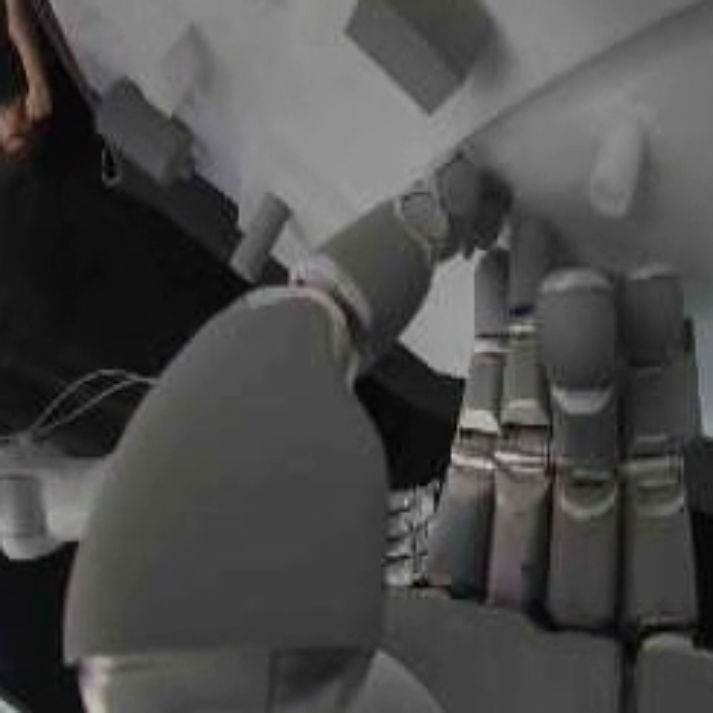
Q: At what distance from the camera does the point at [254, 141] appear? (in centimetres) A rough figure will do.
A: 17 centimetres
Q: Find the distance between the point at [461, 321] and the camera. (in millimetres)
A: 215 millimetres
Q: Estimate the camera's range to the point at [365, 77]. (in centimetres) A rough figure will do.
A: 10 centimetres
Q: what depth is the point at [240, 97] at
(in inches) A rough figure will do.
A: 6 inches
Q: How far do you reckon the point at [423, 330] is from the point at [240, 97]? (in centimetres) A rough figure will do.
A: 17 centimetres
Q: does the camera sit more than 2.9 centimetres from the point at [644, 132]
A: yep
